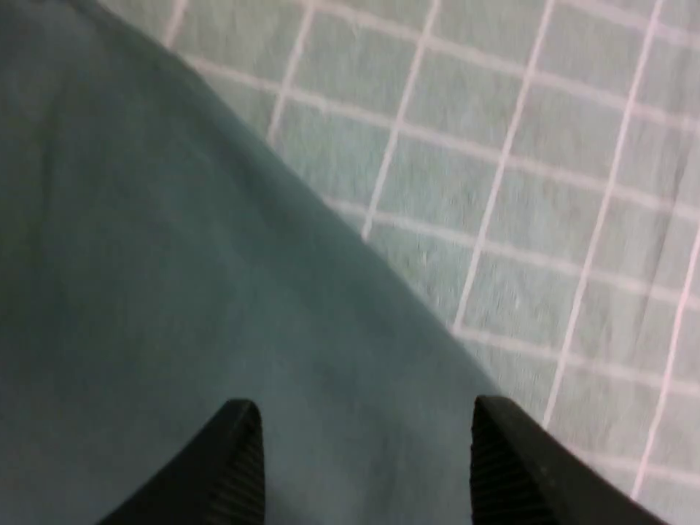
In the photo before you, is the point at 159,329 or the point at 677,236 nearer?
the point at 159,329

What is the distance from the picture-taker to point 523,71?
286 millimetres

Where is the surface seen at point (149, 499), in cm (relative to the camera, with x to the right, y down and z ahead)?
(-2.5, 2.9, 8.1)

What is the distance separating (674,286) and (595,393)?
6.1cm

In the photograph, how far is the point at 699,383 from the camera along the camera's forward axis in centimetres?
29.5

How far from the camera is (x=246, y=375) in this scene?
0.256 metres

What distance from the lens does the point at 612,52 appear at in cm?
29.5

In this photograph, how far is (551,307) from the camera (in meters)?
0.282

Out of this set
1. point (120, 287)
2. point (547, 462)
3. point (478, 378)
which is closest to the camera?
point (547, 462)

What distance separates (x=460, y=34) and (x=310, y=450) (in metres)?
0.182

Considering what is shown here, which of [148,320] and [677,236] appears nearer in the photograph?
[148,320]

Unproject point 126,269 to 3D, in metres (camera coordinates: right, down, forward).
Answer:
(-0.084, 0.003, 0.249)

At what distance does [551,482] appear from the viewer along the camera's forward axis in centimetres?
8.4

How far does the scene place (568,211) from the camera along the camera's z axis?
11.26 inches

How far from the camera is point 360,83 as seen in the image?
270mm

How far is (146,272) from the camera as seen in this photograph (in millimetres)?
250

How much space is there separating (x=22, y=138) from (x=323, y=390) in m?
0.148

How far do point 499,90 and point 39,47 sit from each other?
18.1 centimetres

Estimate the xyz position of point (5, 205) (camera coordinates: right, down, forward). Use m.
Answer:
(-0.126, -0.021, 0.244)

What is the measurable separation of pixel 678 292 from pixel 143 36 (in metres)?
0.248

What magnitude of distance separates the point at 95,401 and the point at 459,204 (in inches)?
6.37

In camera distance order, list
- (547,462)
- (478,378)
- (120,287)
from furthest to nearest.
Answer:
(478,378)
(120,287)
(547,462)

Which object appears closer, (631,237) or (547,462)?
(547,462)
